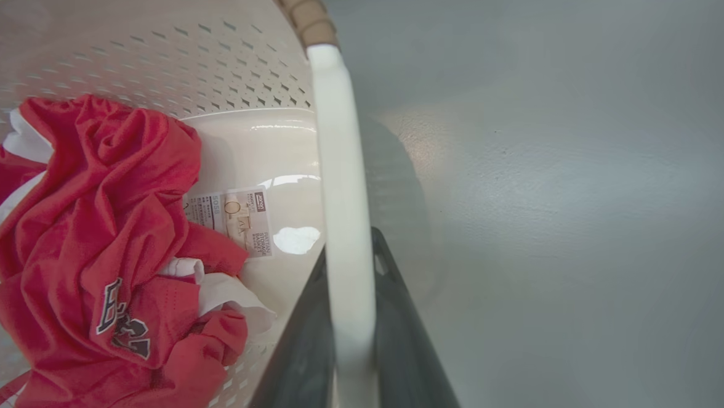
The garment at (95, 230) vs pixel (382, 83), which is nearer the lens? garment at (95, 230)
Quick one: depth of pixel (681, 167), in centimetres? 22.3
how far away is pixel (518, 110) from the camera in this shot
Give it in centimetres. 24.8
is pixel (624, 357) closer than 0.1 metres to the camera No.
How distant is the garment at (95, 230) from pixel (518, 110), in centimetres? 30.5
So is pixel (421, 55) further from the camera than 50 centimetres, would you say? No.
